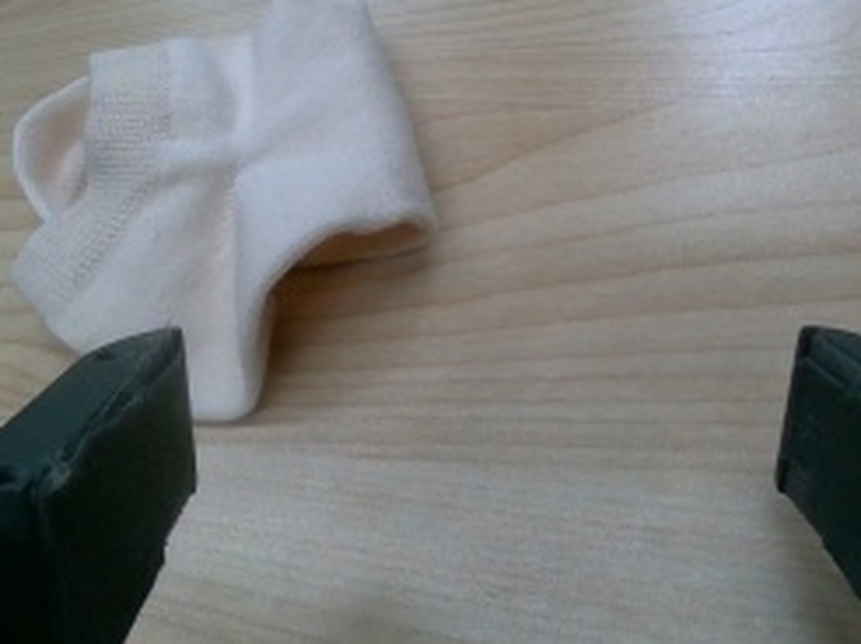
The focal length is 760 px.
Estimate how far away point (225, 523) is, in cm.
12.9
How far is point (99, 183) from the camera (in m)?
0.166
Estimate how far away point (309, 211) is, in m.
0.144
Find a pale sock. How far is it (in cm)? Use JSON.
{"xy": [218, 166], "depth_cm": 16.2}
